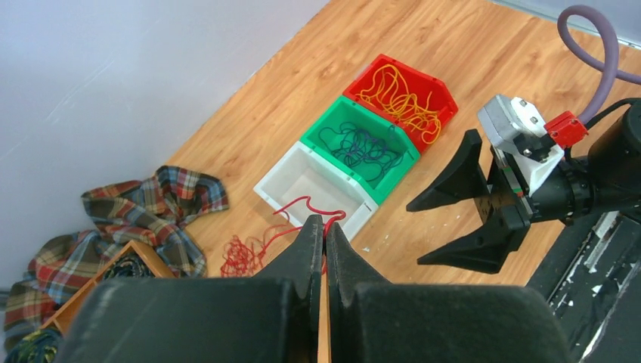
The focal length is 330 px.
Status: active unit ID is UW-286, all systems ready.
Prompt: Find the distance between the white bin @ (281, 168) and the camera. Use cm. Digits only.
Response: 58.3

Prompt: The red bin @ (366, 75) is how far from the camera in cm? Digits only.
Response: 62.6

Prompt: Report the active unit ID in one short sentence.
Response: The active unit ID is UW-286.

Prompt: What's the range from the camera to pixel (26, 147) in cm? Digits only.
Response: 52.0

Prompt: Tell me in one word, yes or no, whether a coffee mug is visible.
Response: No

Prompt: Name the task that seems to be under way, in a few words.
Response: Sorting cords into bins

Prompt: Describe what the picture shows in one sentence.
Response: A dark gripper holds a thin red cord over a wooden surface with white, green and red bins, while another robot arm reaches in from the right and a plaid cloth lies to the left.

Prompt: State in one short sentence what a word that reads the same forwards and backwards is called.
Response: It is called a palindrome.

